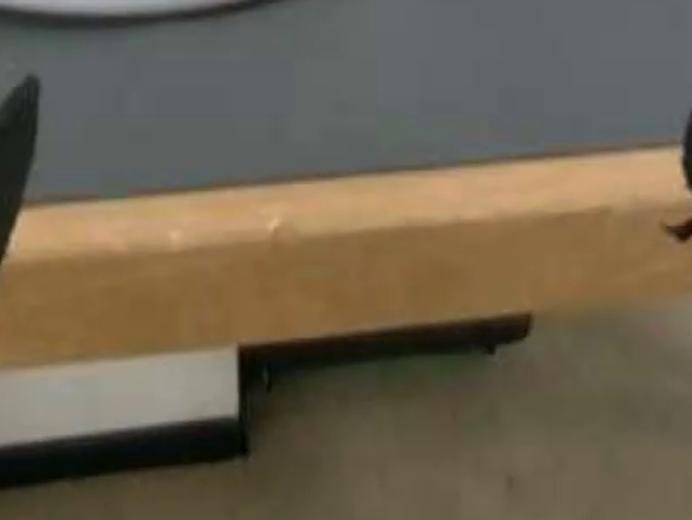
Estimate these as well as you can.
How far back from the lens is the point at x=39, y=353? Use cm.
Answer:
about 19 cm
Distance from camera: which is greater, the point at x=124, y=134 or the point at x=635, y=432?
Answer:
the point at x=635, y=432
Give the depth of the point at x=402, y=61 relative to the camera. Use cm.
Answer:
about 23 cm
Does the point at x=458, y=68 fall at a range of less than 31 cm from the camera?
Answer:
yes
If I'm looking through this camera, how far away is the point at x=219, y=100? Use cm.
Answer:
about 21 cm
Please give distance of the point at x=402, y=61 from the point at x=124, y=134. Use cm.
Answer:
about 8 cm
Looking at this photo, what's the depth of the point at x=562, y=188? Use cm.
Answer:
about 20 cm
